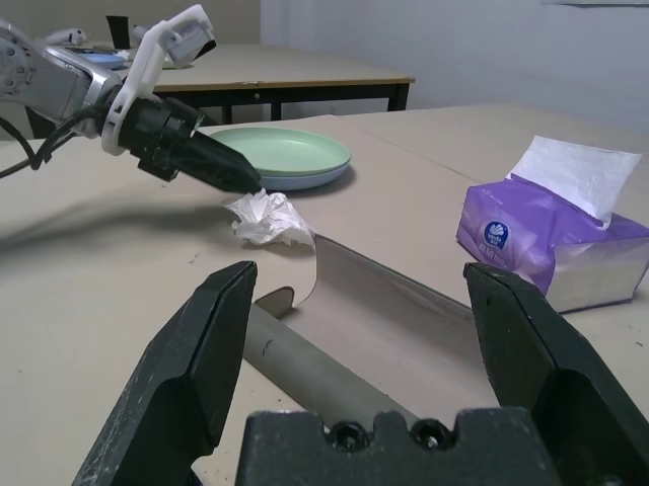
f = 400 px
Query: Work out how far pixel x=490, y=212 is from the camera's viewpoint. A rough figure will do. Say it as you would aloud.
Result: three hundred fifty-two millimetres
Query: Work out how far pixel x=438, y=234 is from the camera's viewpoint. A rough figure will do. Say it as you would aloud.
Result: four hundred twenty-two millimetres
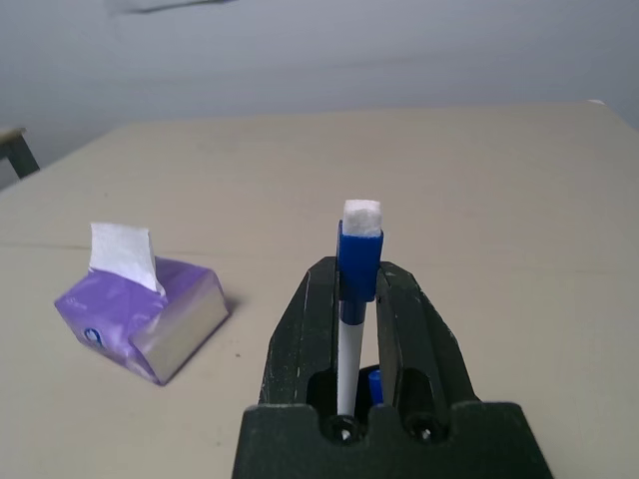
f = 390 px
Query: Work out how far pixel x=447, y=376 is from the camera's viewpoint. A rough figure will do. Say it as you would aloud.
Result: seventy-eight millimetres
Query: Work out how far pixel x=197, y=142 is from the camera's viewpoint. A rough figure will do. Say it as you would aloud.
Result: nine hundred thirty-two millimetres
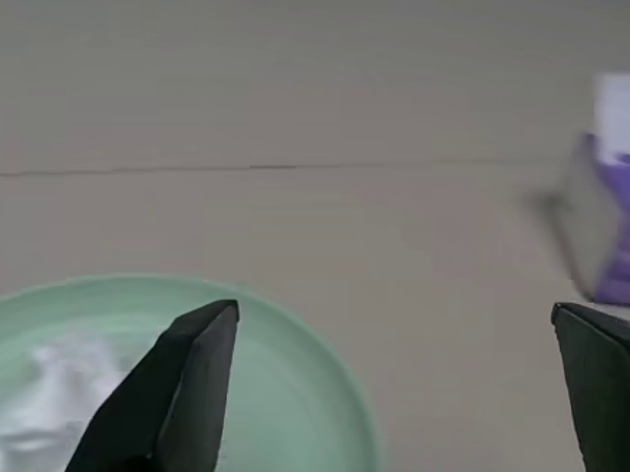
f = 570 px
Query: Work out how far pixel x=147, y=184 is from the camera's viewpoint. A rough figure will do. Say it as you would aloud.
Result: three hundred eighty-three millimetres
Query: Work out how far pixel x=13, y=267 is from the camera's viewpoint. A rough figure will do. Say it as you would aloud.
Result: three hundred seven millimetres
